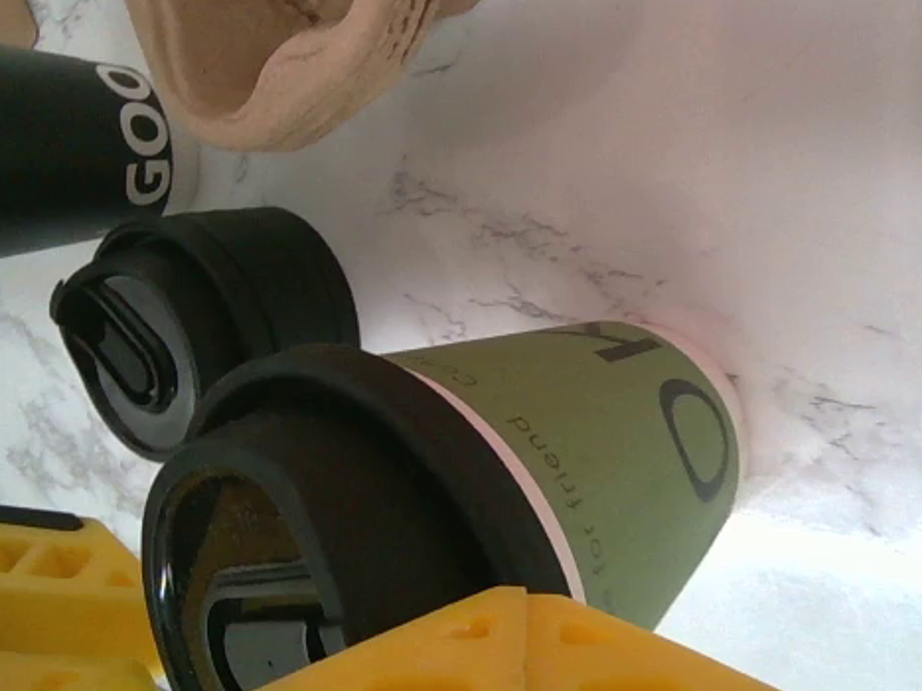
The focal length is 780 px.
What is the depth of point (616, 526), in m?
0.127
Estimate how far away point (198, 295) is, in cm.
23.6
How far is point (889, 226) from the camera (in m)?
0.166
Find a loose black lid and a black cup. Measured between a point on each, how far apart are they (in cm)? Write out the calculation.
Loose black lid: pixel (206, 316), depth ≈ 23.5 cm
Black cup: pixel (28, 149), depth ≈ 25.4 cm
Offset across the image ≈ 8.7 cm
Depth offset = 25.4 - 23.5 = 1.9 cm
Distance = √(offset across the image² + depth offset²) = √(8.7² + 1.9²) = 8.9 cm
